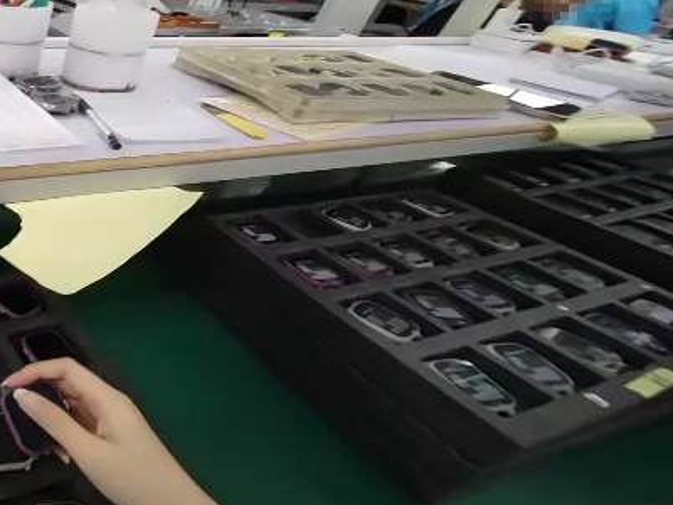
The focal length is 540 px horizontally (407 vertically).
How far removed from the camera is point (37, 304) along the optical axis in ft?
1.651

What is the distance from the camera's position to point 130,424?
337 mm

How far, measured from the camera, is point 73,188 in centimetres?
41.9

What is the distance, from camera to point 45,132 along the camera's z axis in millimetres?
400

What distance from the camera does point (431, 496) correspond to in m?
0.555

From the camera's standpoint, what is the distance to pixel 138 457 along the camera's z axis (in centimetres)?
32.5

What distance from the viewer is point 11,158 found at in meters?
0.367

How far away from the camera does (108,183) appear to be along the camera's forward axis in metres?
0.443
